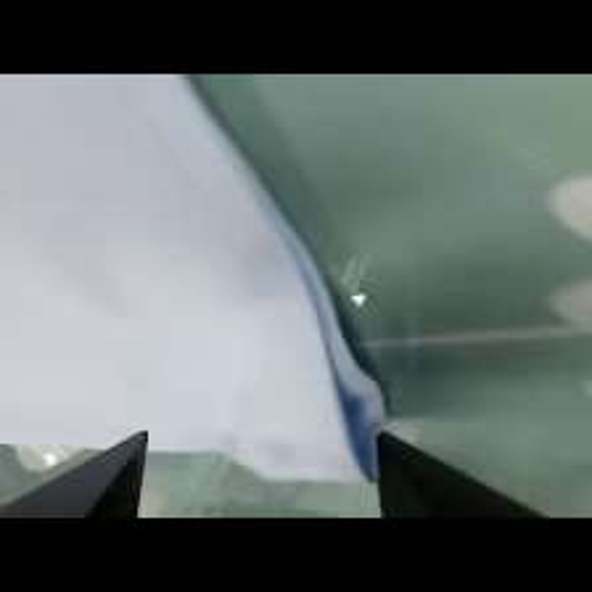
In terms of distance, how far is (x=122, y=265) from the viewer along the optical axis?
18.8 cm

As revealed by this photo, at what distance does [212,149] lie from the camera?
14.2 centimetres

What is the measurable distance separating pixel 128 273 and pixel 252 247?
0.162ft

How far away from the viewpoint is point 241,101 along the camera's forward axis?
0.427ft

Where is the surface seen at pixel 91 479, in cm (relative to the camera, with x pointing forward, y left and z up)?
(15.2, 4.2, -3.8)

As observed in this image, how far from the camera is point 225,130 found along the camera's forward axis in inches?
5.39

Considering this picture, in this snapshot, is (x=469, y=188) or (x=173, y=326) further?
(x=173, y=326)

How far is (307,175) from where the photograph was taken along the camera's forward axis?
137mm

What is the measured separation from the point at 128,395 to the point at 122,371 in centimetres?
1.5

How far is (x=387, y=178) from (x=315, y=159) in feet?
0.053

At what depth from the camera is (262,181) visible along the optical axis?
14.3cm

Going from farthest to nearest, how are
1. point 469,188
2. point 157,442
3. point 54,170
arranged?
point 157,442, point 54,170, point 469,188

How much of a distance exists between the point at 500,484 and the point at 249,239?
106mm

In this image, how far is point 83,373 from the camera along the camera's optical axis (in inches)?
9.82

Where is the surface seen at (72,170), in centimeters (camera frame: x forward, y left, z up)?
(16.7, 5.1, 4.4)

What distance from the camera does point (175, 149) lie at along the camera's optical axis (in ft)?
0.481

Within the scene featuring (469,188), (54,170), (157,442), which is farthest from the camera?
(157,442)

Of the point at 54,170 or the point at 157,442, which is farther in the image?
the point at 157,442

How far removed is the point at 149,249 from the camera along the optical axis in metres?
0.177

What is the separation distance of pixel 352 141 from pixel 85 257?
3.98 inches

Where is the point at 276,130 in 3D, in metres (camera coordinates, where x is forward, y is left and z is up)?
(0.132, -0.004, 0.043)
